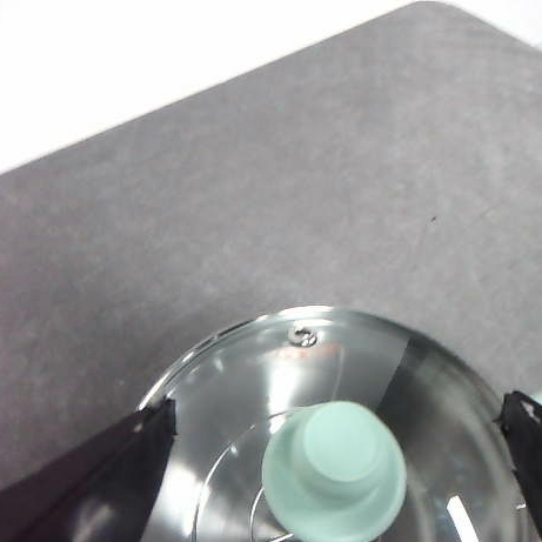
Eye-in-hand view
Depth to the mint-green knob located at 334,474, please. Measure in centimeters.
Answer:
16.4 cm.
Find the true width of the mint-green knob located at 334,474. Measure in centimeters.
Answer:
4.9 cm.
